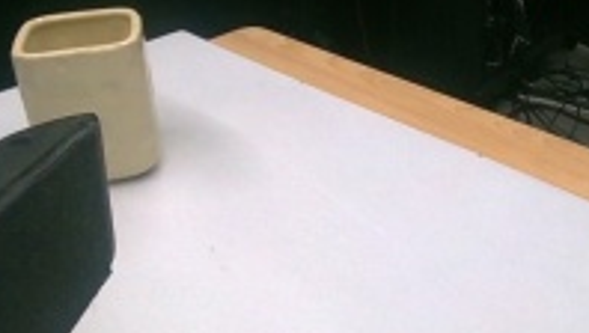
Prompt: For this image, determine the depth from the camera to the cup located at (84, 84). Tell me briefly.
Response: The depth of the cup located at (84, 84) is 44.4 cm.

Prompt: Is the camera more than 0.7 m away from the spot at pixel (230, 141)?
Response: no

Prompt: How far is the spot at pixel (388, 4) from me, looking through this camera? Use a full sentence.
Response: The camera is separated from the spot at pixel (388, 4) by 169.4 cm.

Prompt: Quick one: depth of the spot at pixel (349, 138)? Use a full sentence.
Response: The z-distance from the camera to the spot at pixel (349, 138) is 53.7 cm.

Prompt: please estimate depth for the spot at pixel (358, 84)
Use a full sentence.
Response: The estimated depth of the spot at pixel (358, 84) from the camera is 66.4 cm.

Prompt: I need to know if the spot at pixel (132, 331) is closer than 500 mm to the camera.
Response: yes

